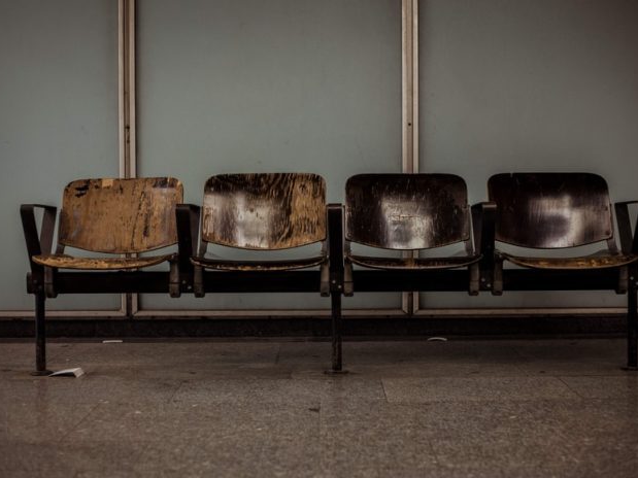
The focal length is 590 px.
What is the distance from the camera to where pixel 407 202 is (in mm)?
2986

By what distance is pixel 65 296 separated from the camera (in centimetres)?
369

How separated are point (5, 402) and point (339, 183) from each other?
211cm

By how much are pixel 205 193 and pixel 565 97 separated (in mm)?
2277

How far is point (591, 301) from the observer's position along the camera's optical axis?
362cm

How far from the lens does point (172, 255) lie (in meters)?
2.72

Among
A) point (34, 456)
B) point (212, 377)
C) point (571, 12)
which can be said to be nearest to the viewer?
point (34, 456)

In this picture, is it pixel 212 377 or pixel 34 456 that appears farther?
pixel 212 377

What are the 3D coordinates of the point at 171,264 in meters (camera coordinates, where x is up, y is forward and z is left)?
(-0.11, 2.69, 0.67)

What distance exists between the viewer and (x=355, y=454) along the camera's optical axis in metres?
1.71

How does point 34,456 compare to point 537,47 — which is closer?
point 34,456

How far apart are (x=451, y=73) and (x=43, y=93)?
2.52m

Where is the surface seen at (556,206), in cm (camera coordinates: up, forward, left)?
(17, 304, -123)

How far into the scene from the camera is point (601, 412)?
6.79 feet

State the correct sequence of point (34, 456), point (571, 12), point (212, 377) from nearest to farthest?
1. point (34, 456)
2. point (212, 377)
3. point (571, 12)

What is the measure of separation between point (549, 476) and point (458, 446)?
0.30 m

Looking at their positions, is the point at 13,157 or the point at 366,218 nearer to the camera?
the point at 366,218

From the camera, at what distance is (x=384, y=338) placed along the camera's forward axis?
358 centimetres

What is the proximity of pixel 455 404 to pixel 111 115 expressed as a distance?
8.82 feet

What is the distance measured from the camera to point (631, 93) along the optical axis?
11.8 ft

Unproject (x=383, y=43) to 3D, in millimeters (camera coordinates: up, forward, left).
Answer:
(1197, 3611, -399)

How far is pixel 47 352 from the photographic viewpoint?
326 cm

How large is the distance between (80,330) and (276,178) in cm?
167
